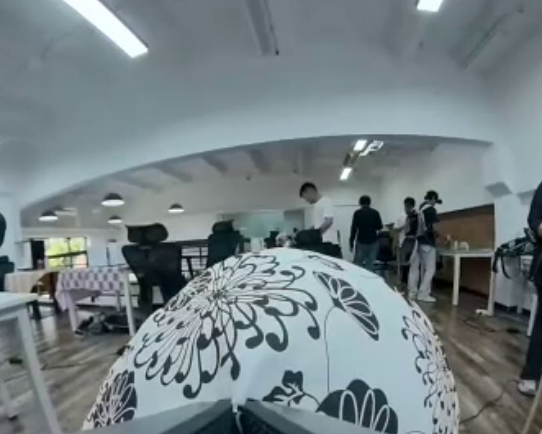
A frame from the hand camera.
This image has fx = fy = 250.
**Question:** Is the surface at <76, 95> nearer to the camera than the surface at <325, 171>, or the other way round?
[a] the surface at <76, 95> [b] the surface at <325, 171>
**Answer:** a

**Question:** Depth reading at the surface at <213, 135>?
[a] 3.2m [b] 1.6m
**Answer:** a

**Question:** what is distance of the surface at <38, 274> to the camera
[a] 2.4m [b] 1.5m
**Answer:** a

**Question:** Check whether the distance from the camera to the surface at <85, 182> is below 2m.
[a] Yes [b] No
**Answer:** b

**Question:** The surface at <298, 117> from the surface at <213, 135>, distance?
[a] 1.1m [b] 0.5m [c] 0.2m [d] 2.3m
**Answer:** a

